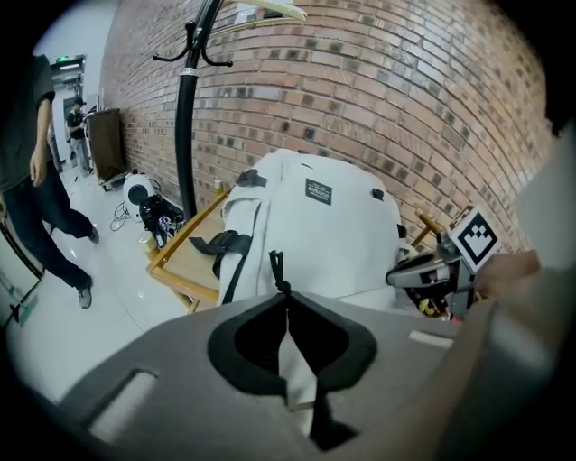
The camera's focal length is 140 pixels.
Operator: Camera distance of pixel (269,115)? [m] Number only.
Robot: 0.454
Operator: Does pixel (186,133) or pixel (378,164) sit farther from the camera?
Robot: pixel (378,164)
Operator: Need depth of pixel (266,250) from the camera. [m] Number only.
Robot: 0.141
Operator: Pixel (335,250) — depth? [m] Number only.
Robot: 0.162
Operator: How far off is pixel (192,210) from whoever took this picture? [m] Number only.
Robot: 0.426
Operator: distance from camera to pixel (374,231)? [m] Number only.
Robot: 0.201
